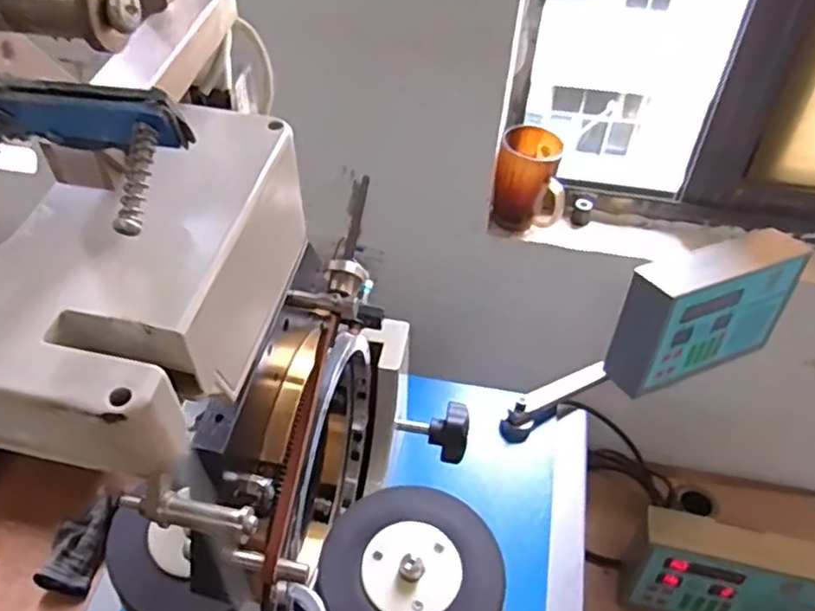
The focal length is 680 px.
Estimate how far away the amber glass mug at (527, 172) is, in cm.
89.2
